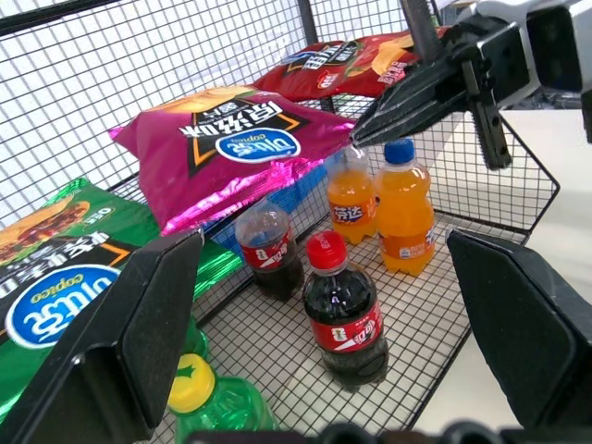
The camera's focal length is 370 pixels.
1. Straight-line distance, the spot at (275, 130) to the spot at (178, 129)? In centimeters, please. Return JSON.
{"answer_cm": 6.7}
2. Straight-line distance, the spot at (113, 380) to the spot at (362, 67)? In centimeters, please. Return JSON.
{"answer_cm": 30.1}
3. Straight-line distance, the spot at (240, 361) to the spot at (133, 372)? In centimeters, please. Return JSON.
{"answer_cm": 34.8}
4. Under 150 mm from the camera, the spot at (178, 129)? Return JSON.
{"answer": false}
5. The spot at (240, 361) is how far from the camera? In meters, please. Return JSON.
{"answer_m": 0.387}
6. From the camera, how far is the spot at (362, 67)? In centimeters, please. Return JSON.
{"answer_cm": 30.3}
